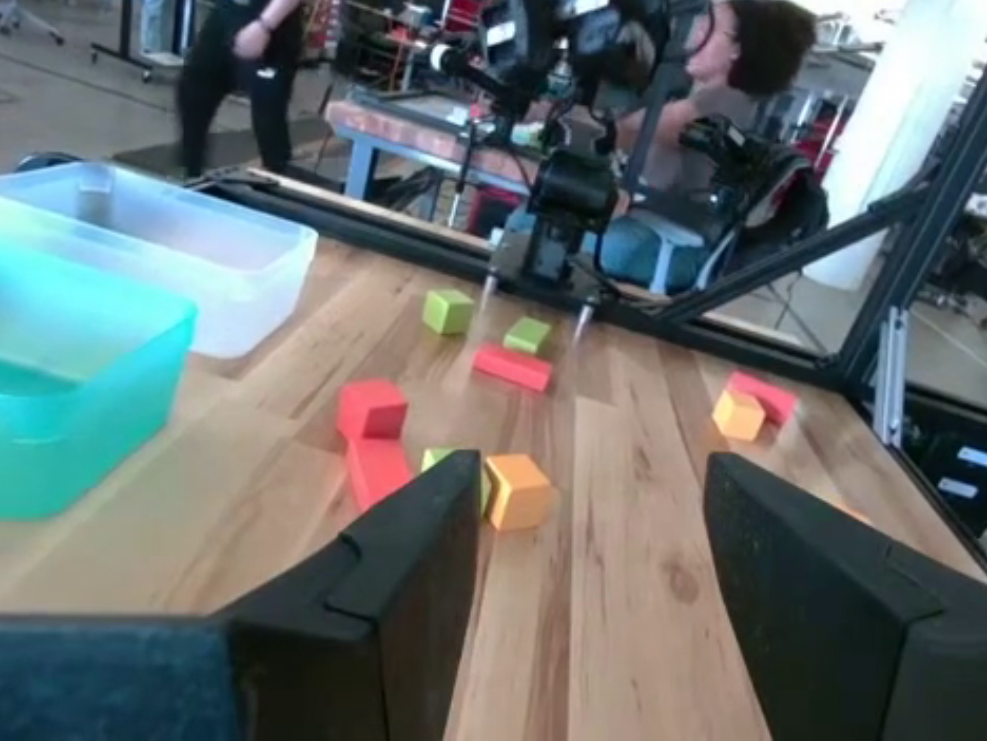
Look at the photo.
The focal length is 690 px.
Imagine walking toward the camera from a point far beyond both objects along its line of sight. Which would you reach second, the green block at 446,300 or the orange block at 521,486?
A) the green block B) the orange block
B
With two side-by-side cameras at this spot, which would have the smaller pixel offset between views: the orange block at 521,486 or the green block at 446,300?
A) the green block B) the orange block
A
